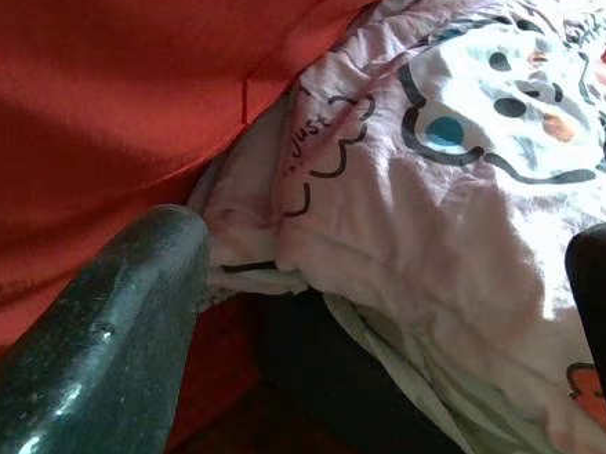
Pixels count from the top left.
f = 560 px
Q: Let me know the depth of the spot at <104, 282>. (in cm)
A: 7.1 cm
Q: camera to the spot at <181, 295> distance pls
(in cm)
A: 8.4 cm
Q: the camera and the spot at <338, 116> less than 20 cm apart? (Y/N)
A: N
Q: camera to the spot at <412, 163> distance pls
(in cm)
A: 38.0 cm
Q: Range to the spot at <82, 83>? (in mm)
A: 229 mm
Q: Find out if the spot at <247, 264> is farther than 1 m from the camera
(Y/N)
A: N
